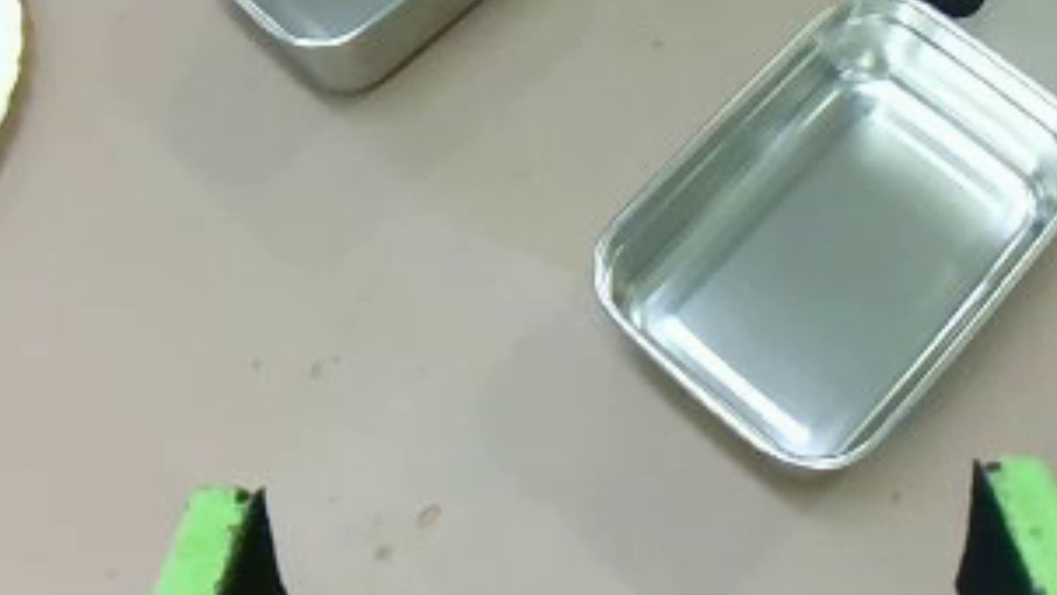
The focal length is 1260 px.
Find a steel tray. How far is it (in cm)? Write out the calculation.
Position in the image: (869, 201)
Edges: (697, 399), (979, 47)
Apparent size = √((979 - 697)² + (399 - 47)²) = 451 px
Physical size ≈ 18.3 cm
Depth = focal length × physical size / apparent size = 1260 × 18.3 / 451 = 51.1 cm
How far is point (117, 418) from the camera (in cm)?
51.2
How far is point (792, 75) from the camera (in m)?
0.512
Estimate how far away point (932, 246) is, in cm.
51.9
